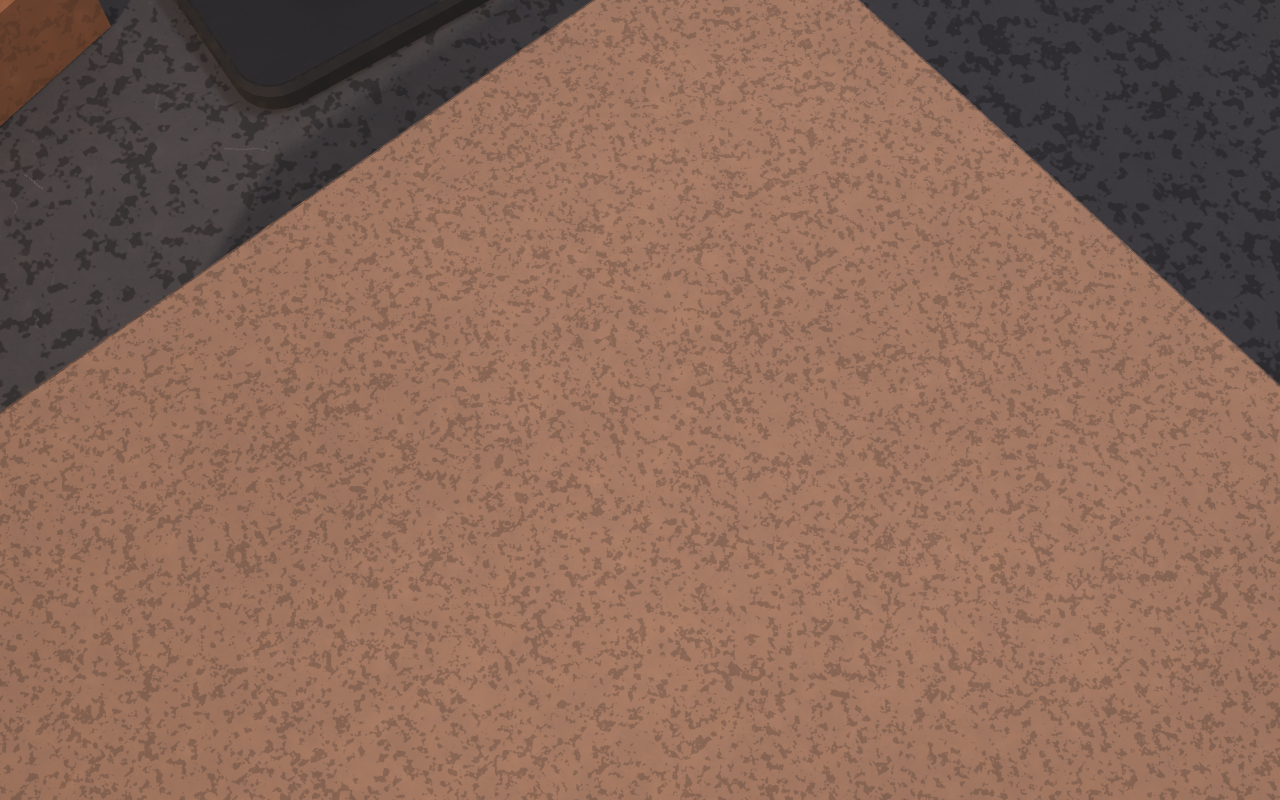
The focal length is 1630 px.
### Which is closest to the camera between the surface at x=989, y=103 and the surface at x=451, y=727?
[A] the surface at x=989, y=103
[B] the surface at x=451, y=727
B

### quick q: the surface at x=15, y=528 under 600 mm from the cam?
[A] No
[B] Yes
B

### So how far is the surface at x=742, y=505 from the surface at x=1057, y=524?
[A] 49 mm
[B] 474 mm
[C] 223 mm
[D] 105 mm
A

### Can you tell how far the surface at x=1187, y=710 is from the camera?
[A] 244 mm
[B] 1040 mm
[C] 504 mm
A

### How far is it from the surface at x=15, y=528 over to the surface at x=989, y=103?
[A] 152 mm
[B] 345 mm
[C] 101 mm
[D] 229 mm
D

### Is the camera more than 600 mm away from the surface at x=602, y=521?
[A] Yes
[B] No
B

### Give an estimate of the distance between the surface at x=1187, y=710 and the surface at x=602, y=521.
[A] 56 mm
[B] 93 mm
B

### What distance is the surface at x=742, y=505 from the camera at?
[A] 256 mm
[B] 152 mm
A

